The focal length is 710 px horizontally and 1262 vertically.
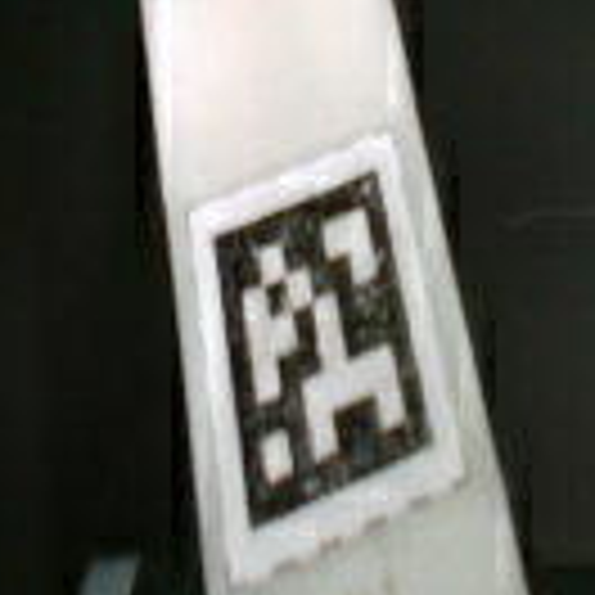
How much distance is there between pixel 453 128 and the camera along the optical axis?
119 millimetres

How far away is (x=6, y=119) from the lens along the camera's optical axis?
0.397 feet

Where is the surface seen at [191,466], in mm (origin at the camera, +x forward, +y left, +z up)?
(104, 15, -14)

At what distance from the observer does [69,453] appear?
10.5 cm

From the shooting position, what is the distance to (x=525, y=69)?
0.122 metres

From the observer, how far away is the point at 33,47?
0.125 metres

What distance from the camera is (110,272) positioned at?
11.3 cm

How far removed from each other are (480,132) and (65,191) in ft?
0.226

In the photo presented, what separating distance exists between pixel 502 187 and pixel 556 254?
1.0cm

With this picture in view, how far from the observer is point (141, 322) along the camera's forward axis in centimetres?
11.1

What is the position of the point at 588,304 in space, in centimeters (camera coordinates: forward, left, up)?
(11.0, -4.5, -0.1)

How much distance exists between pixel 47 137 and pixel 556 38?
0.088m

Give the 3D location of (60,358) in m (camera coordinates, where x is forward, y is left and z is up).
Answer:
(0.109, 0.036, -0.005)

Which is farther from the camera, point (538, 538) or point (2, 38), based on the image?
point (2, 38)

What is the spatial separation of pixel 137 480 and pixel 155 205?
0.026 metres

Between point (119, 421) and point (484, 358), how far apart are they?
55 millimetres

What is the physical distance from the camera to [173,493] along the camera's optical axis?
103 millimetres

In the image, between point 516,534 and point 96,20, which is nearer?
point 516,534

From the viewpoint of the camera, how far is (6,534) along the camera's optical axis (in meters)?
0.102
